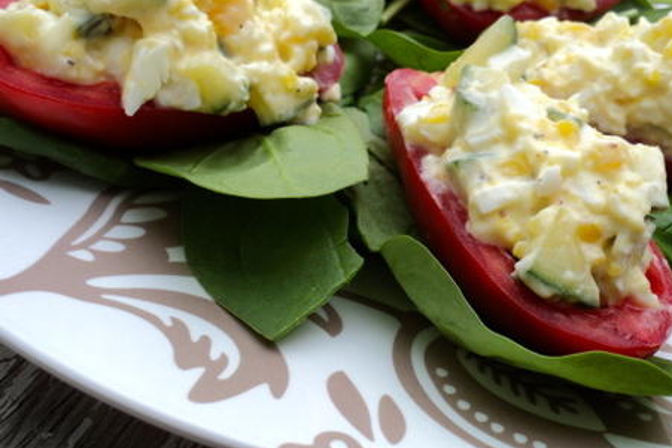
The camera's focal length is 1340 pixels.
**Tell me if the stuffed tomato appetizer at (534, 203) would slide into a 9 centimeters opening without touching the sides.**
Yes.

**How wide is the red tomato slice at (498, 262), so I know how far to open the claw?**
Around 3.3 centimeters, I'd say.

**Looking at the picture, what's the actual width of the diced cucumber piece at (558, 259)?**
Close to 1.1 centimeters.

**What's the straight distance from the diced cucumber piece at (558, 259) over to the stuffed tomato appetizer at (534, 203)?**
They're about 1.2 centimeters apart.

